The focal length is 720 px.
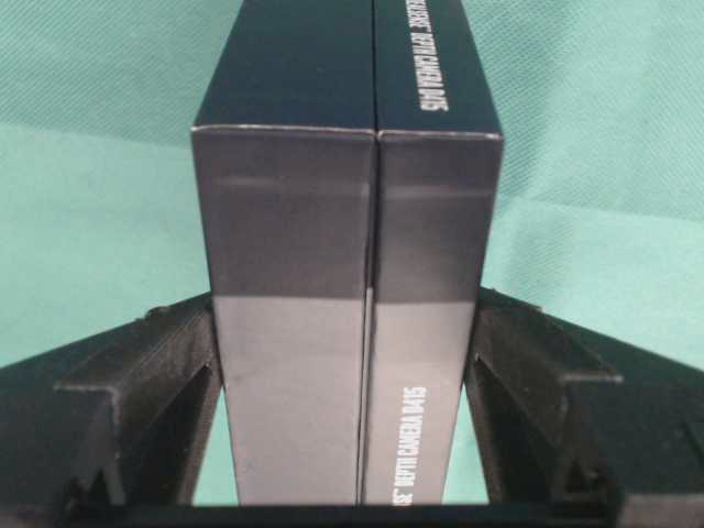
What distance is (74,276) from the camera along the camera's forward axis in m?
0.28

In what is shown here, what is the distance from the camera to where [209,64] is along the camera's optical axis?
23.1cm

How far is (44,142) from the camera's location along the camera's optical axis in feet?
0.83

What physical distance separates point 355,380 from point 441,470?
3.2 cm

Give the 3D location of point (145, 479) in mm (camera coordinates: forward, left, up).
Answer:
(116, 33, -33)

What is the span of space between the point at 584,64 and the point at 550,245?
61 millimetres

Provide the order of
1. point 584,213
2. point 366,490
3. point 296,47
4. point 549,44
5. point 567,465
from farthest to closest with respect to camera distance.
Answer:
point 584,213, point 549,44, point 366,490, point 296,47, point 567,465

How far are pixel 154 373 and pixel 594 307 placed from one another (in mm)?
185

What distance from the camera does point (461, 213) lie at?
0.11 metres

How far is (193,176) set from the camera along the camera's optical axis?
0.821ft

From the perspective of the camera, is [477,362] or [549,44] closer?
[477,362]

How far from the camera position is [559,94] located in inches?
8.66

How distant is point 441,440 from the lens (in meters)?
0.15

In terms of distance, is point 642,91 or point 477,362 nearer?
point 477,362

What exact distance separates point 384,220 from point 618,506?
2.10 inches

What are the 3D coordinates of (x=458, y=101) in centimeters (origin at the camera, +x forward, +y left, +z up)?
(11.1, -1.7, 2.7)

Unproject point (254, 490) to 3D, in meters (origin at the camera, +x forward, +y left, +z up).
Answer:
(0.159, 0.021, -0.048)

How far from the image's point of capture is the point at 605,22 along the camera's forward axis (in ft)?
0.69

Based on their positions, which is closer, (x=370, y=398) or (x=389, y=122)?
(x=389, y=122)

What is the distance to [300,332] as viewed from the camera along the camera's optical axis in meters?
0.13

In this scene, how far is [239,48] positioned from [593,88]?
0.14 meters

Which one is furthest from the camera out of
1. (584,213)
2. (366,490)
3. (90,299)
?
(90,299)

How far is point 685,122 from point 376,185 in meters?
0.15
